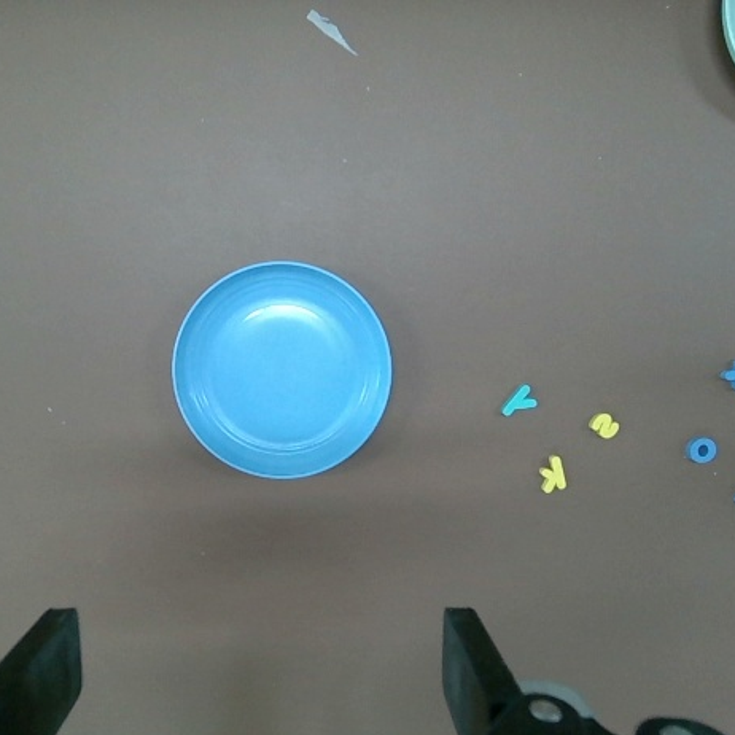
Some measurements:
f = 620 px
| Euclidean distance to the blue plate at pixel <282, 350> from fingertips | 16.5 in |
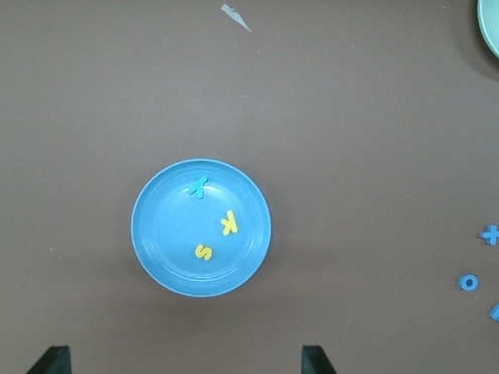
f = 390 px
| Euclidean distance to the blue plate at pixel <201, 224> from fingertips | 16.1 in |
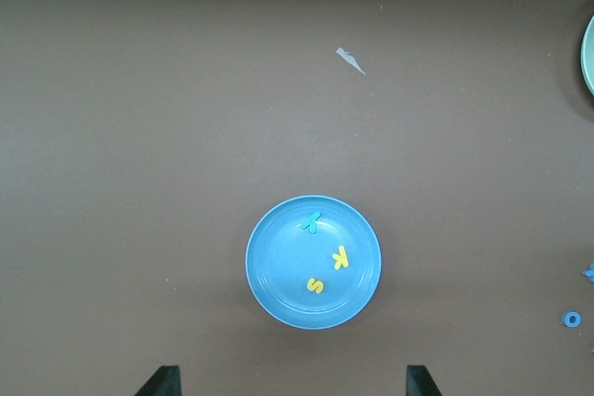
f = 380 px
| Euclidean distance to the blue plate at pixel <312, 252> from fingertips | 16.2 in |
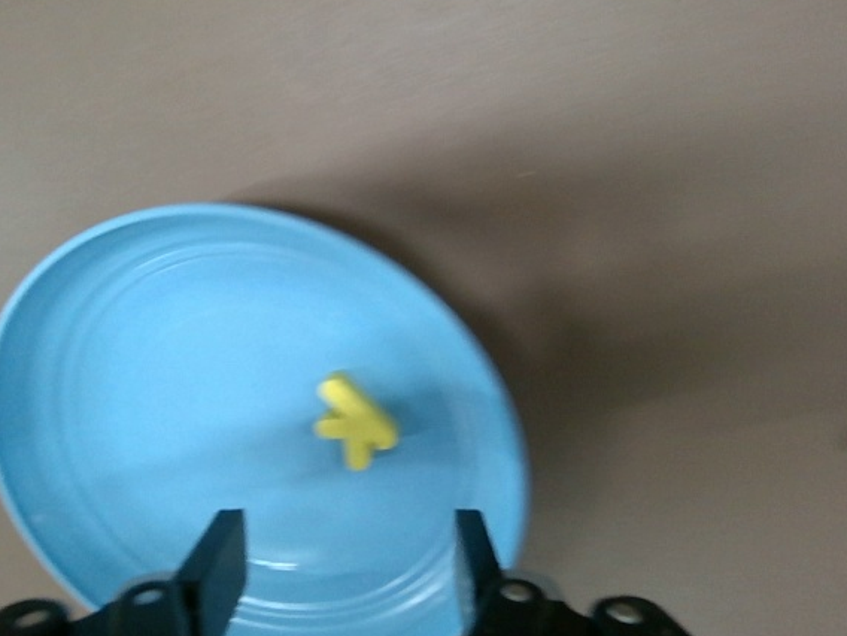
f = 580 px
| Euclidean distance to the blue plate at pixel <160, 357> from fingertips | 3.9 in |
